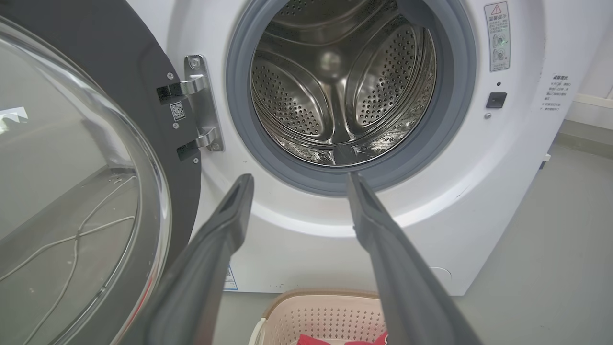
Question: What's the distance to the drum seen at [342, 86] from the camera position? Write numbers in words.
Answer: Seventy centimetres.

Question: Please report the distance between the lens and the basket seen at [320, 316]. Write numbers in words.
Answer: Forty-six centimetres.

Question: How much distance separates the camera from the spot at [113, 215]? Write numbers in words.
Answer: Twenty-five centimetres.

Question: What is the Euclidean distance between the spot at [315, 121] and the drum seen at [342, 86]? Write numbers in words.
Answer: Fourteen centimetres.

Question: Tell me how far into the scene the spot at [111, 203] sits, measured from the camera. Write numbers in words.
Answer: Twenty-four centimetres.

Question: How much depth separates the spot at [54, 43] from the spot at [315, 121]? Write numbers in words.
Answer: Fifty-nine centimetres.

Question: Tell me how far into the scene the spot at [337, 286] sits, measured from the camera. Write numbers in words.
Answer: Fifty-four centimetres.

